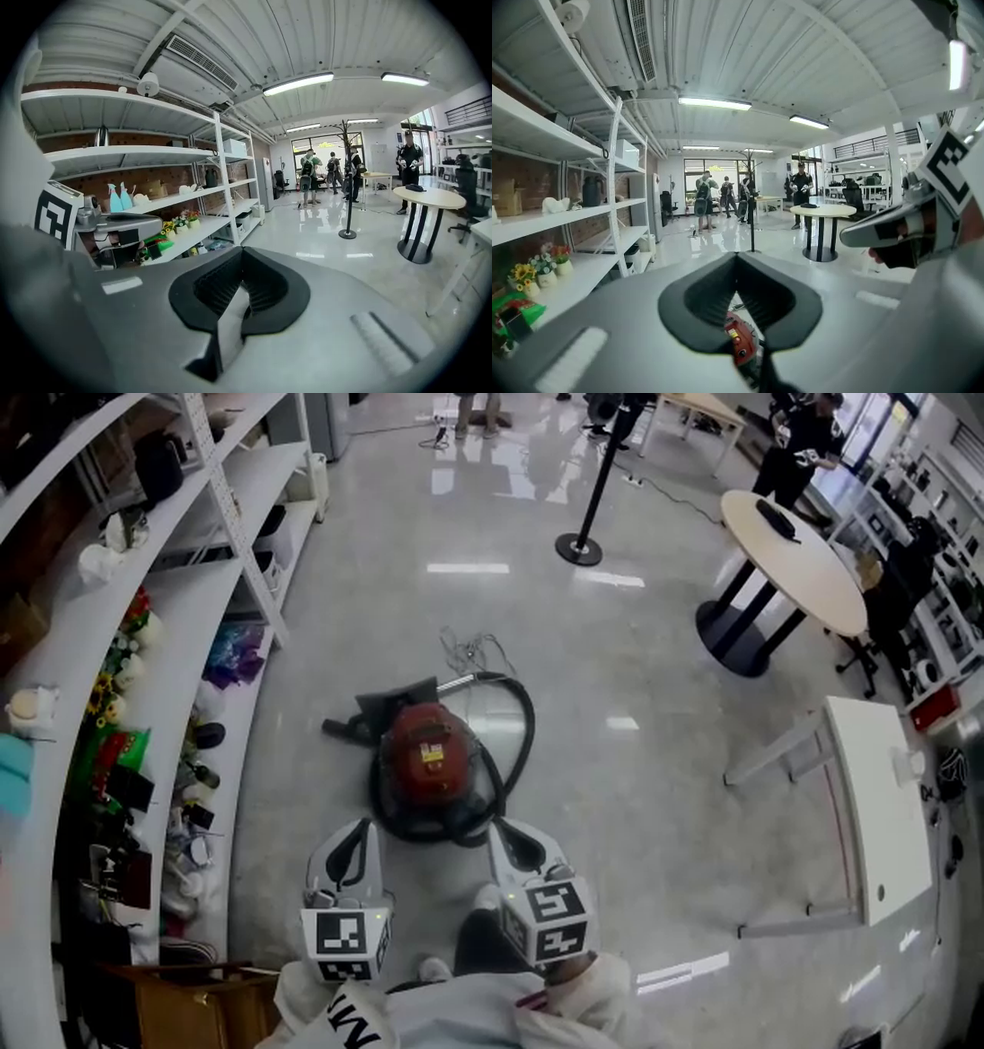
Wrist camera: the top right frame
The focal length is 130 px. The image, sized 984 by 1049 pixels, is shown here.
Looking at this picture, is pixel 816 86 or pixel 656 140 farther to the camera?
pixel 656 140

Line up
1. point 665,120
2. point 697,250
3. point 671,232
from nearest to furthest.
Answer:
point 697,250, point 665,120, point 671,232

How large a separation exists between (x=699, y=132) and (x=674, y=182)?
2002mm

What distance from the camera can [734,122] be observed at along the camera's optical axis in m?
3.209

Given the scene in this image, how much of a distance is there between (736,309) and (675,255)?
1.477m

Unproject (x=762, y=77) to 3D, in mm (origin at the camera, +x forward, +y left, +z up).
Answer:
(1664, -381, 1868)

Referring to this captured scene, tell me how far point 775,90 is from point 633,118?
2.601 meters

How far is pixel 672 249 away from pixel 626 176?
1.717m

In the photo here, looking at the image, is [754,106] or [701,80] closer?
[701,80]

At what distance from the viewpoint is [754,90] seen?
198.3 centimetres

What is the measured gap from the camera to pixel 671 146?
453.8cm

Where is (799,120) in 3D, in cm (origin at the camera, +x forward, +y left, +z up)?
(246.4, -129.8, 158.0)

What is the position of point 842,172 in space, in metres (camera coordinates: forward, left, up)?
(3.367, -3.057, 0.663)

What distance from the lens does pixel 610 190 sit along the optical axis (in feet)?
2.691

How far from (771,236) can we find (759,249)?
0.699m

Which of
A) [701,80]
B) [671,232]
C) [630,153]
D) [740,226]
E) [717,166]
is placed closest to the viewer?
[630,153]

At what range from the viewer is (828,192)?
409.0 centimetres

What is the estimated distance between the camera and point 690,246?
7.974 ft

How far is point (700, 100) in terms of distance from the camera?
1.679m

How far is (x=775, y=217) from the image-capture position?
460.1cm

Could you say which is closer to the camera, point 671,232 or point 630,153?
point 630,153

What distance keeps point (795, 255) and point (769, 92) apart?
9.282 ft

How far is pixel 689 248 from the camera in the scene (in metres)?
2.388
